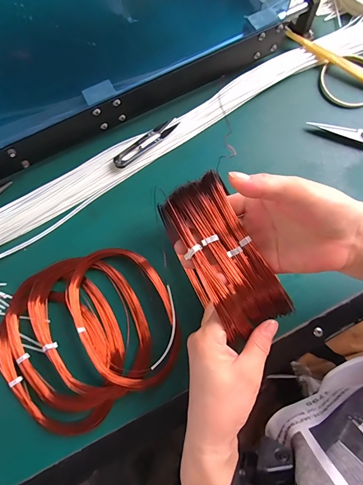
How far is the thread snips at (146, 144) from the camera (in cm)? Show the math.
Opposite edges: (114, 166), (177, 120)
Actual size ≈ 10.2 cm
Size in pixels = √((177 − 114)² + (166 − 120)²) = 78 px
Focal length ≈ 300 px
Depth = focal length × actual size / size in pixels = 300 × 10.2 / 78 = 39.2 cm
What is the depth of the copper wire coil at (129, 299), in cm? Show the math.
Opposite edges: (96, 251), (155, 385)
Actual size ≈ 16.8 cm
Size in pixels = √((155 − 96)² + (385 − 251)²) = 146 px
Depth = focal length × actual size / size in pixels = 300 × 16.8 / 146 = 34.5 cm
